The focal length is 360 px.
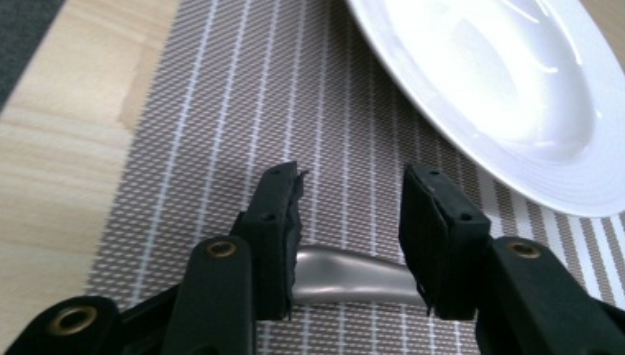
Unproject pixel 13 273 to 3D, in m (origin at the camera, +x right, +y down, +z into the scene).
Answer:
(-0.074, 0.024, 0.089)

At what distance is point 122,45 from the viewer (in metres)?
0.123

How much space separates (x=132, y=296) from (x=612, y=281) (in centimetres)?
23.6

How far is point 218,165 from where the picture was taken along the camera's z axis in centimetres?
12.2

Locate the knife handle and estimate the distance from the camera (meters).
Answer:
[346,278], 0.099 meters

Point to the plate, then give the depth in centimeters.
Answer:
(499, 69), 21.9 centimeters

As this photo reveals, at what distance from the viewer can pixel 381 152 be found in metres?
0.155

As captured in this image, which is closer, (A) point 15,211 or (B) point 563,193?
(A) point 15,211

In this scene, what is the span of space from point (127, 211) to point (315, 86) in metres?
0.089

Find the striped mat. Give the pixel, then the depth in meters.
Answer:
(220, 127), 0.127 meters

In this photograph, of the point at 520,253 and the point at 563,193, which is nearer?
the point at 520,253

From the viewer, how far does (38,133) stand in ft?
0.335

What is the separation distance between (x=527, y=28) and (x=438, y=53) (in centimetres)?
8.6

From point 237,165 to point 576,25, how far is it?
0.247 meters

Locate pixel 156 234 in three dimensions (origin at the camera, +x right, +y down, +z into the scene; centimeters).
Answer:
(-4.6, 1.7, 10.5)

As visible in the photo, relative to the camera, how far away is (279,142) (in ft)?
0.445

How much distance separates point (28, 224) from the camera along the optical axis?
0.307ft

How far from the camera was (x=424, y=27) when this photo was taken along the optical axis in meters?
0.199

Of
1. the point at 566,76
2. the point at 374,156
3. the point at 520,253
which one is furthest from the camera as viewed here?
the point at 566,76

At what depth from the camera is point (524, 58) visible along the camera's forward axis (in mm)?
230
